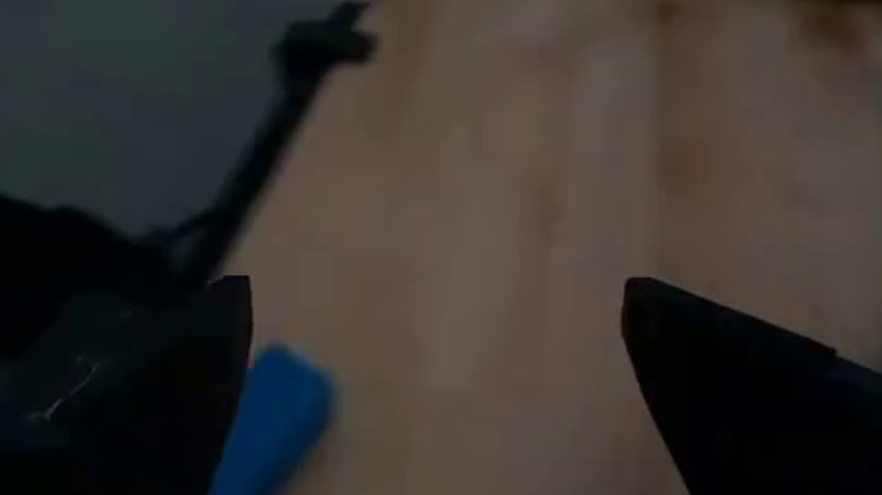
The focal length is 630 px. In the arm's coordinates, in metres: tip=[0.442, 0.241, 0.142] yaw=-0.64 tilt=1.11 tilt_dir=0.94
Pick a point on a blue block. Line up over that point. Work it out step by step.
Blue block: at (266, 420)
Where the gripper would land: below the image
Offset right in the image ≈ -0.054 m
Offset up in the image ≈ 0.031 m
Image right, in the arm's axes = (cos(yaw), sin(yaw)) = (cos(-0.64), sin(-0.64)) = (0.802, -0.597)
Image up, in the arm's axes = (-sin(yaw), cos(yaw)) = (0.597, 0.802)
Move = offset right * image right + offset up * image up = -0.054 * (0.802, -0.597) + 0.031 * (0.597, 0.802) = (-0.025, 0.057) m
New position = tip + move = (0.442, 0.241) + (-0.025, 0.057) = (0.417, 0.298) m
Length of the move = sqrt((-0.025)^2 + 0.057^2) = 0.062 m
Already lined up (within 0.02 m)? 0.062 >= 0.02, so no
